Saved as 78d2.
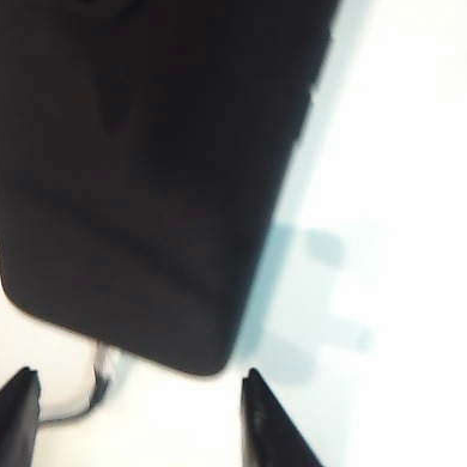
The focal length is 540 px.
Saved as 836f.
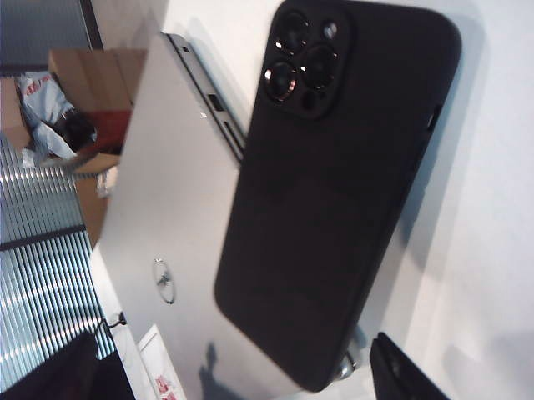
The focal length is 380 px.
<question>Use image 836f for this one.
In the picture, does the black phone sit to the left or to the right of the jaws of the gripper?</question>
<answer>right</answer>
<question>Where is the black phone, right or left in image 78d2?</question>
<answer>left</answer>
